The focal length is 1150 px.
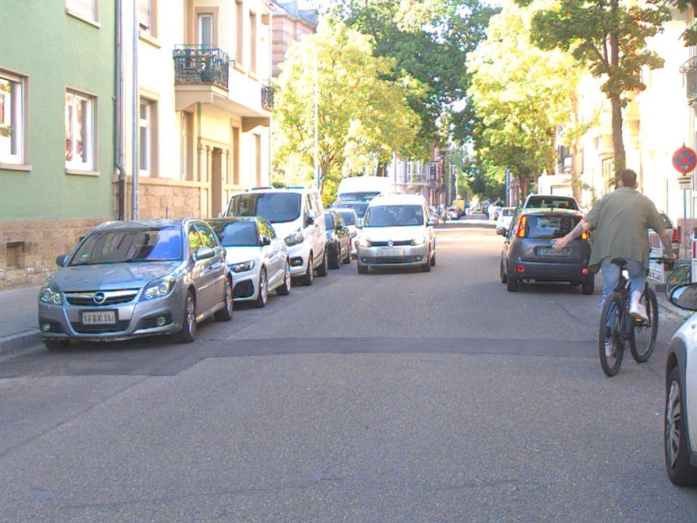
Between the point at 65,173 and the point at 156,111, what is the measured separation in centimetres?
682

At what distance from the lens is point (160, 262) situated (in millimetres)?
13841

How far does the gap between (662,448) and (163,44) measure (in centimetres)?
2332

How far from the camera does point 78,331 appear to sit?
13.0 m

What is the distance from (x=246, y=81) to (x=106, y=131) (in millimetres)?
10478

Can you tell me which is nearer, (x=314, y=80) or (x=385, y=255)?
(x=385, y=255)

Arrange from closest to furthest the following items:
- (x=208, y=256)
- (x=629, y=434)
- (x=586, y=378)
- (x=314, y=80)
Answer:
(x=629, y=434)
(x=586, y=378)
(x=208, y=256)
(x=314, y=80)

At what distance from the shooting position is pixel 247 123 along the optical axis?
39.2 meters

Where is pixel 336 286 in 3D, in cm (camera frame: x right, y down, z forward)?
(-25, 47, 2309)

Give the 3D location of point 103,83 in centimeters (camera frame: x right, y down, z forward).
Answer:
(-522, -360, 2447)

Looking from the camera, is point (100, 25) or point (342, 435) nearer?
point (342, 435)

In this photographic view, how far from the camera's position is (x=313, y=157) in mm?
63243

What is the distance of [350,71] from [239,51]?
27.4 metres

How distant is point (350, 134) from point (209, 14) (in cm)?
2657

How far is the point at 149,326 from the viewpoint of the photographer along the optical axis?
13.0m

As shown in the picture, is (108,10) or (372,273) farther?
(372,273)

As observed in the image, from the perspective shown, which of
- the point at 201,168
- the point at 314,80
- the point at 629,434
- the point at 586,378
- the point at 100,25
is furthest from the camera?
the point at 314,80

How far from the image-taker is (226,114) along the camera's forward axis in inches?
1418

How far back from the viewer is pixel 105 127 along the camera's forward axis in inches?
977

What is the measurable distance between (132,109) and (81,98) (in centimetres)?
301

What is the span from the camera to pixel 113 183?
2534 centimetres

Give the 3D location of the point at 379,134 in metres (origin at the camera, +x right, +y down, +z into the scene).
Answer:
(1.58, -6.24, 59.37)

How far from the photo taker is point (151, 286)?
13079mm
